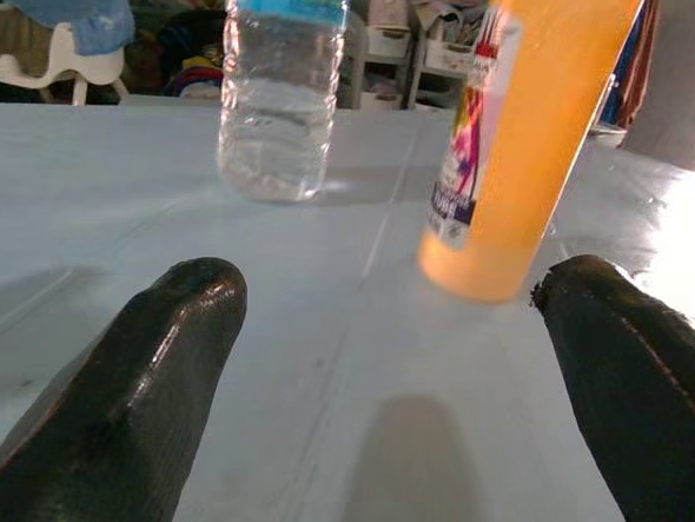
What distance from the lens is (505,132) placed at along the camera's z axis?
0.191 m

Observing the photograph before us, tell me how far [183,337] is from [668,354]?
0.233 feet

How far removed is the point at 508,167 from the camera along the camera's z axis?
0.196 m

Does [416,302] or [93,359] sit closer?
[93,359]

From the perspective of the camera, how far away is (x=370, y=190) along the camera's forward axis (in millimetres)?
316

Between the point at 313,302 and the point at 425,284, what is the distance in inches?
2.22

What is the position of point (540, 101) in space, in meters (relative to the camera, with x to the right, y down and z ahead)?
(0.075, -0.062, 0.183)

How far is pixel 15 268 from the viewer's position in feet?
0.606

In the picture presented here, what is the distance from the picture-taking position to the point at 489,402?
0.512 ft

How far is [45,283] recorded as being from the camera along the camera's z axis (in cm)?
17.9

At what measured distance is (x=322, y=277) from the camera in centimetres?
21.6

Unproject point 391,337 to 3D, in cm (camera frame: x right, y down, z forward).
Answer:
(1.7, 2.9, 18.3)

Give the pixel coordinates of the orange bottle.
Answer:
(528,139)

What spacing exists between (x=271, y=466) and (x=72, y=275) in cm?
11.8

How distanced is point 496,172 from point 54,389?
0.175 m

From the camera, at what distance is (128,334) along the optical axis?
0.223 feet

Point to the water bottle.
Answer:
(282, 80)

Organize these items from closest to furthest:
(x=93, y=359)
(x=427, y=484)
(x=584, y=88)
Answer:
(x=93, y=359), (x=427, y=484), (x=584, y=88)
